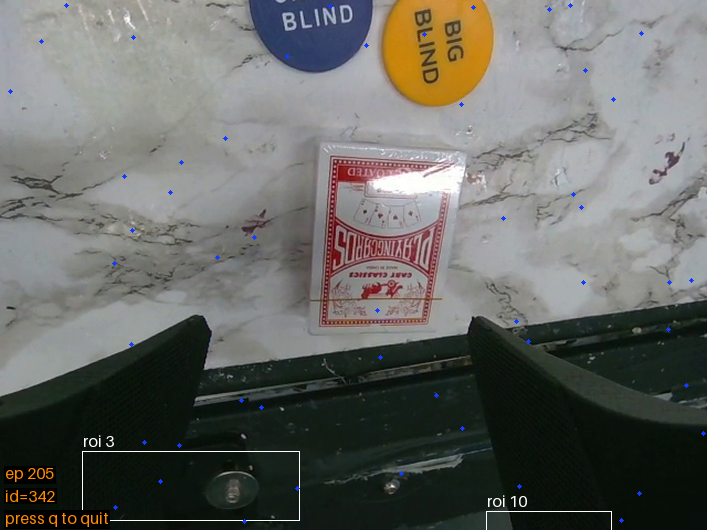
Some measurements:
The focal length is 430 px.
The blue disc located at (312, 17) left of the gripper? yes
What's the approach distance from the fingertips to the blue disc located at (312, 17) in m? approx. 0.103 m
